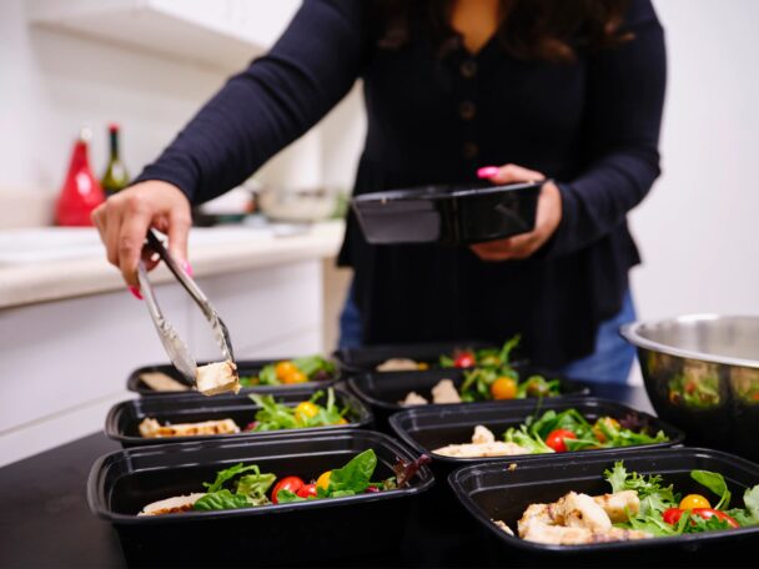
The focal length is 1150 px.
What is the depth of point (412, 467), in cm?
94.4
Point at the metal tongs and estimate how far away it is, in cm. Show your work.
Pixel: (164, 325)
Edges: (147, 232), (195, 383)
Size in the image = sqrt((195 - 147)^2 + (383 - 232)^2) = 158 px
Real size ≈ 13.9 cm
Depth = focal length * real size / size in the image = 1150 * 13.9 / 158 = 101.2 cm
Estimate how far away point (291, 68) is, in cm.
142.7
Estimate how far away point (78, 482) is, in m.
1.048
